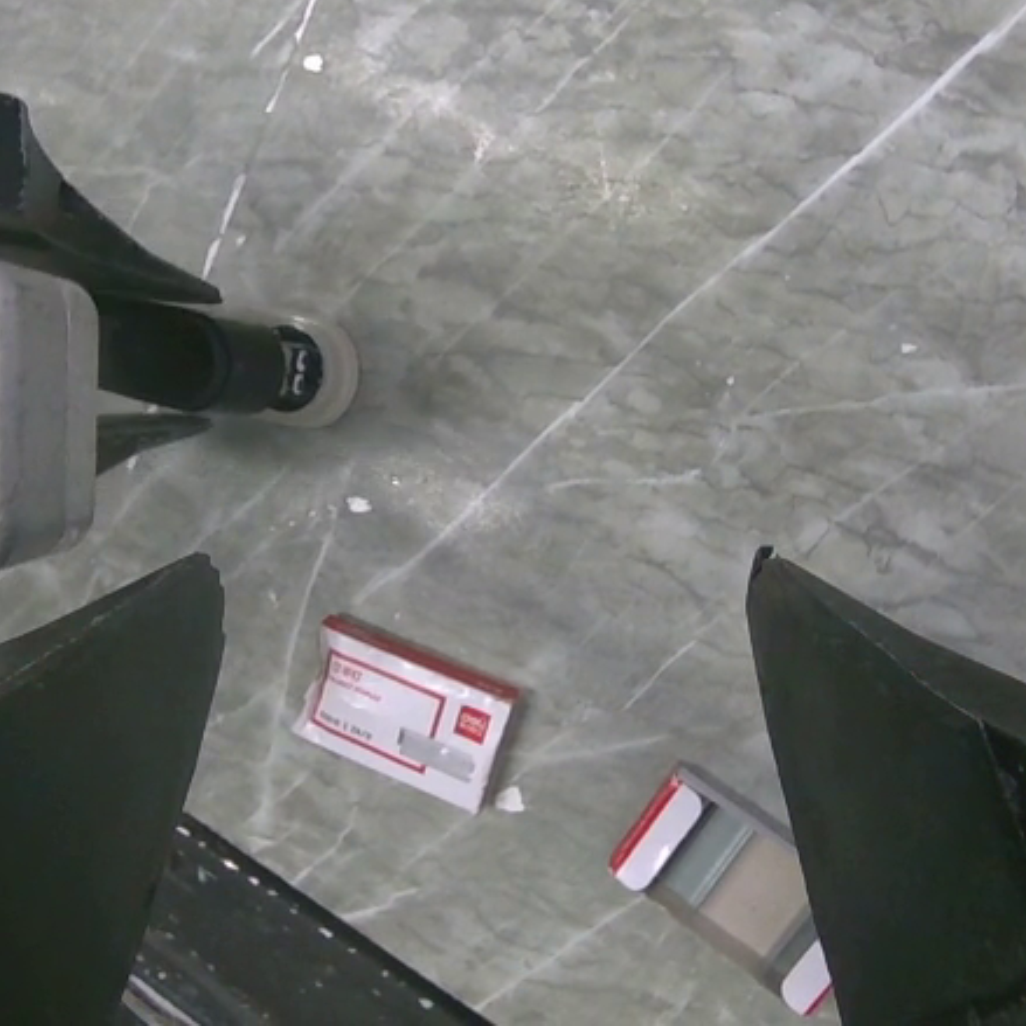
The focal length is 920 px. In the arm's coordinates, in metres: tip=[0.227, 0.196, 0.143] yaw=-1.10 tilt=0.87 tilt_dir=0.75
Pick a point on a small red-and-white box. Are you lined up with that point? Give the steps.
Small red-and-white box: pixel (393, 704)
Where the gripper would land if it went straight down: (640, 500)
Error right in the picture: about -0.075 m
Error up in the picture: about -0.065 m
Picture right, in the arm's axes = (cos(yaw), sin(yaw)) = (cos(-1.10), sin(-1.10)) = (0.454, -0.891)
Picture up, in the arm's axes = (-sin(yaw), cos(yaw)) = (0.891, 0.454)
Move = error right * picture right + error up * picture up = -0.075 * (0.454, -0.891) + (-0.065) * (0.891, 0.454) = (-0.092, 0.037) m
Goal = tip + move = (0.227, 0.196) + (-0.092, 0.037) = (0.135, 0.233) m
Length of the move = sqrt((-0.092)^2 + 0.037^2) = 0.099 m
Lined up (within 0.02 m)? 0.099 >= 0.02, so no
